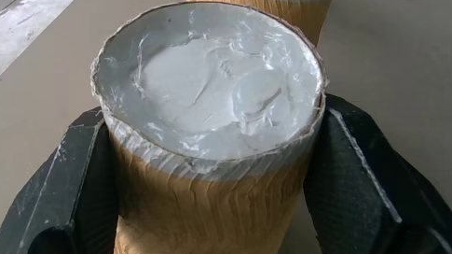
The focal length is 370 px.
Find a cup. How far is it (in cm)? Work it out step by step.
Location: (209, 88)
Edges: (118, 156), (308, 156)
Apparent size = 308 - 118 = 190 px
Actual size ≈ 4.1 cm
Distance from the camera = focal length * actual size / apparent size = 370 * 4.1 / 190 = 8.0 cm
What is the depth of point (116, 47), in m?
0.094
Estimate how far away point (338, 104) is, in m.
0.083
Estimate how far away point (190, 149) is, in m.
0.070
